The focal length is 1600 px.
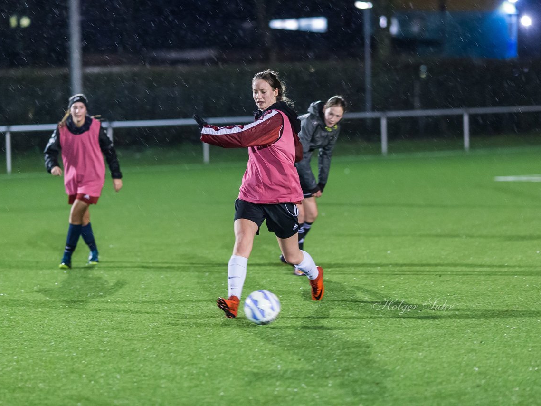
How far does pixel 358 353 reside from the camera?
9.34 metres

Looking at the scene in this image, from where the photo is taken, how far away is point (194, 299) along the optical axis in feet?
40.9

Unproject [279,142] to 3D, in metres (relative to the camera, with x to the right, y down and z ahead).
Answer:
(0.06, -0.41, 10.80)

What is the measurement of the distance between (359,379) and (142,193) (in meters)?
21.1

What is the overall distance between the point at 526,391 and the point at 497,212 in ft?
46.9

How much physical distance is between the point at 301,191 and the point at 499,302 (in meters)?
1.80

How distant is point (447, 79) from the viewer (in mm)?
63294

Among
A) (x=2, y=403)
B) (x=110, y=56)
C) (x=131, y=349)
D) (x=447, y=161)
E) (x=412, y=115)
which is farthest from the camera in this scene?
(x=110, y=56)

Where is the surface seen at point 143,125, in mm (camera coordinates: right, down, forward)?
(-3253, -1985, 40856)

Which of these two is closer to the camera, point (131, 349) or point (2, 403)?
point (2, 403)

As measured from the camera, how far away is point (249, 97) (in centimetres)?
5518

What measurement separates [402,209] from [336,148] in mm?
27095

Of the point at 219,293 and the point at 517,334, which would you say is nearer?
the point at 517,334

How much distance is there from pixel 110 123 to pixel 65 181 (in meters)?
25.0

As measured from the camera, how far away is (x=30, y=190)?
101ft

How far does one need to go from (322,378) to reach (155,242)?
10308mm

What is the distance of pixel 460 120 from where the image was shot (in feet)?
196

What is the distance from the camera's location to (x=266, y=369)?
346 inches

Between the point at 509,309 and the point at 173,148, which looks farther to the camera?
the point at 173,148

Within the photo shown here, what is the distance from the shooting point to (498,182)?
99.6 feet

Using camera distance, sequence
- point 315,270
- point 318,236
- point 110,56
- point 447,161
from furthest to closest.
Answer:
1. point 110,56
2. point 447,161
3. point 318,236
4. point 315,270

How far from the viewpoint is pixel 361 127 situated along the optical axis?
5458cm

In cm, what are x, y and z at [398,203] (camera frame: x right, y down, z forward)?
(199, 1, 2489)
